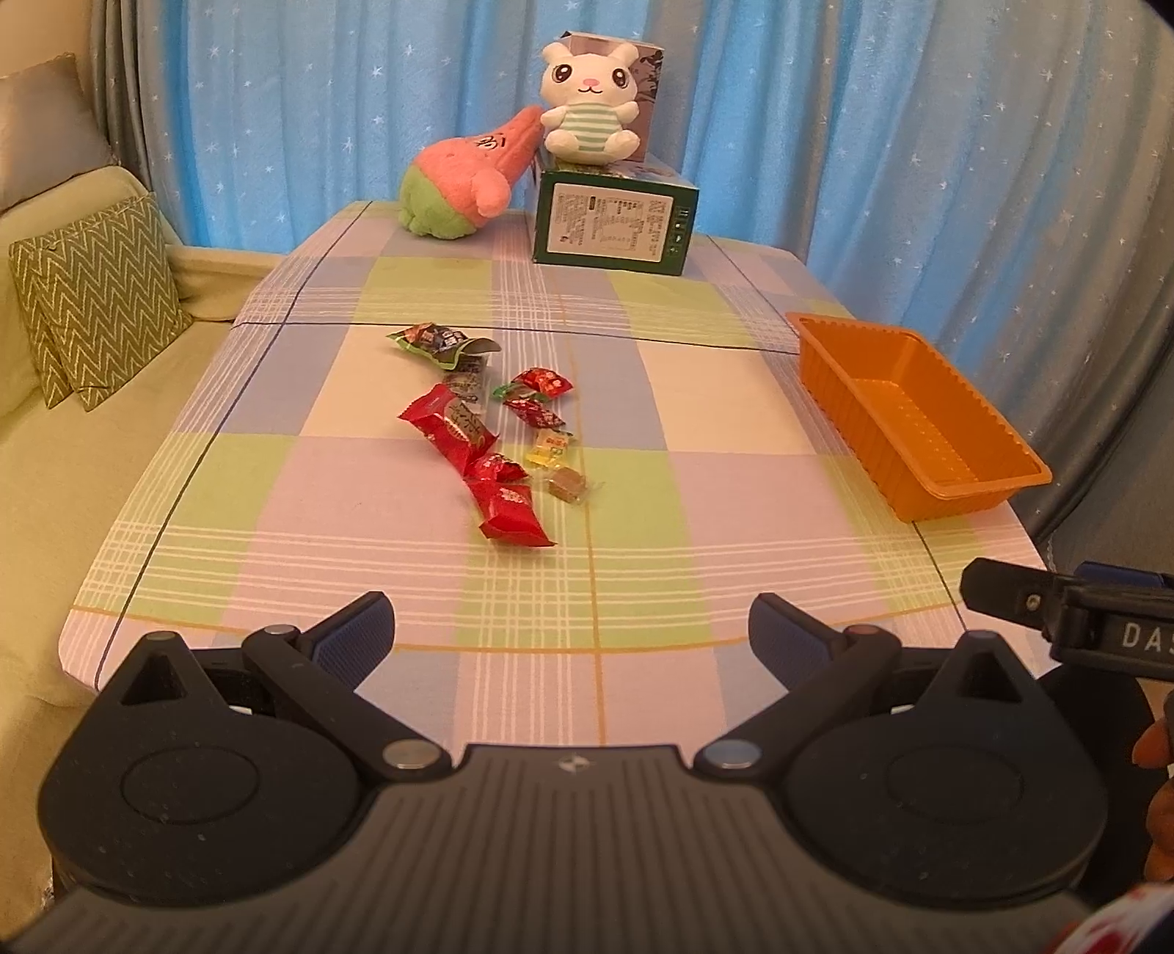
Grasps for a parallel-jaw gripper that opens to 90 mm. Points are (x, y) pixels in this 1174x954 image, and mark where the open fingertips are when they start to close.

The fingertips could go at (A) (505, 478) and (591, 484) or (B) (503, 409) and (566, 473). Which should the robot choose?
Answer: B

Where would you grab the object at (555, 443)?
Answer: [[504, 414], [578, 454]]

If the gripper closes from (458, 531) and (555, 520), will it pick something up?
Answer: Yes

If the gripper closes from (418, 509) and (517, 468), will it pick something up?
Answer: No

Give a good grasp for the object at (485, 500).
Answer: [[468, 527], [542, 516]]

